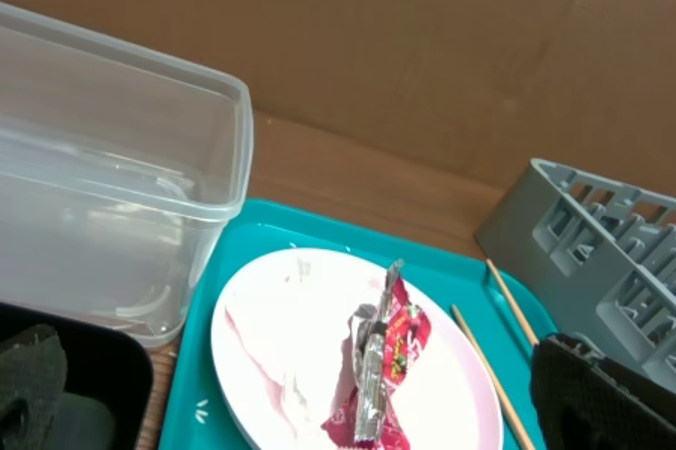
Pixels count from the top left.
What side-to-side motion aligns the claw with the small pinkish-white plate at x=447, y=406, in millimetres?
right by 93

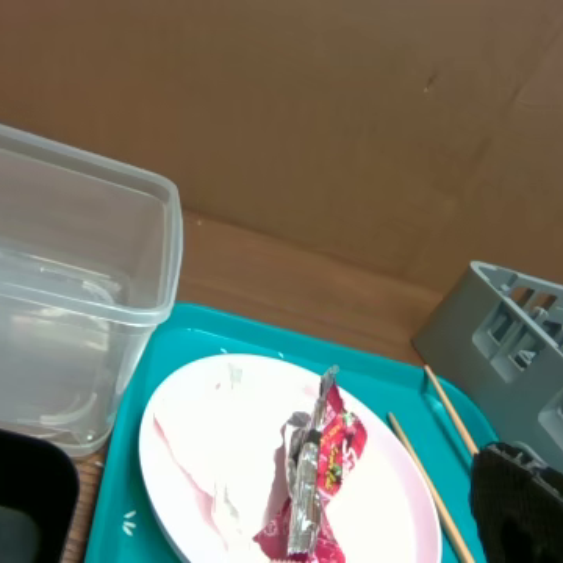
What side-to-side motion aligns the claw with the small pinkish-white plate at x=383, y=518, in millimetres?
right by 93

